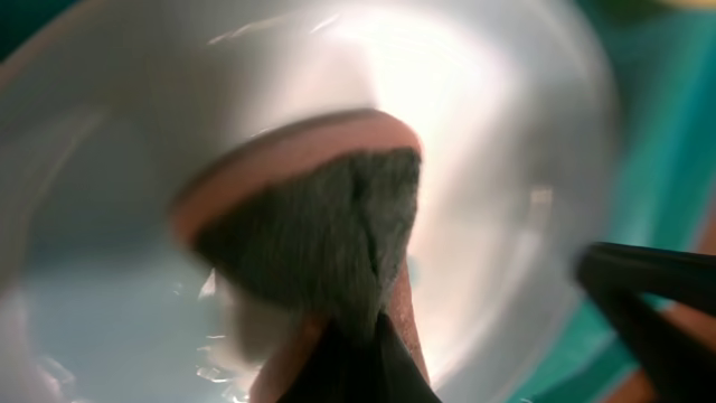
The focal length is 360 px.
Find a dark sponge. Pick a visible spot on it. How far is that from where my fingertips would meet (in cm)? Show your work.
Where the fingertips would meet: at (355, 331), depth ≈ 9.5 cm
Dark sponge: at (307, 242), depth ≈ 9.2 cm
Ahead = object depth − fingertip depth = 9.2 − 9.5 = -0.3 cm
Right of the fingertips ≈ -1.2 cm
Down from the fingertips ≈ -2.4 cm
Distance = √(ahead² + right² + down²) = √((-0.3)² + (-1.2)² + (-2.4)²) = 2.7 cm
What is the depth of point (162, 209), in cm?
8.7
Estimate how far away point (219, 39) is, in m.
0.08
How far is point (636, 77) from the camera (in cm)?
13.3
